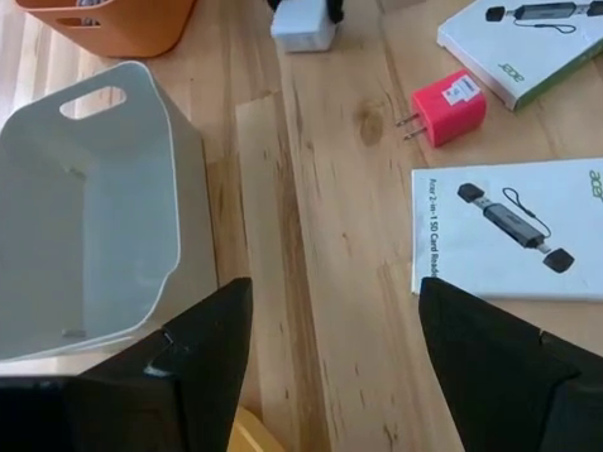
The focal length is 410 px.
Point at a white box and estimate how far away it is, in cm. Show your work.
Pixel: (474, 250)
Endpoints: (523, 163), (523, 298)
Size in pixels = 298 - 163 = 135 px
Physical size: about 8.5 cm
Depth = focal length * physical size / size in pixels = 410 * 8.5 / 135 = 25.8 cm
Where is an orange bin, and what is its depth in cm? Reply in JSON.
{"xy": [134, 29], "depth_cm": 36.9}
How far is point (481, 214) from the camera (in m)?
0.256
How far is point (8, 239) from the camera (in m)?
0.297
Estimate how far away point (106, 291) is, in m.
0.338
